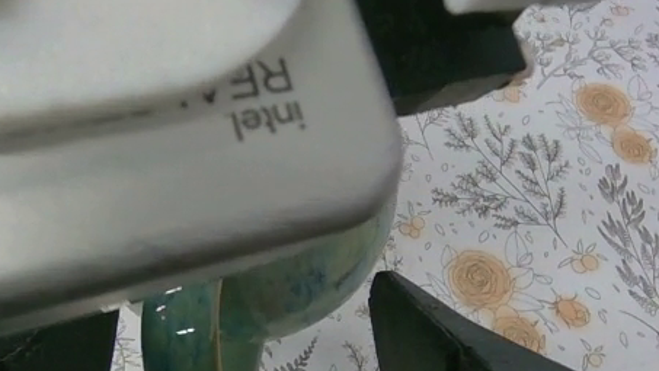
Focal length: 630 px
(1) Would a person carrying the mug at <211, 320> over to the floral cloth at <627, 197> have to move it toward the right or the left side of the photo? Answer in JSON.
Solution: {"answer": "right"}
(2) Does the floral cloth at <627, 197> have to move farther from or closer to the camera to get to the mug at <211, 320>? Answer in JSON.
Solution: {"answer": "closer"}
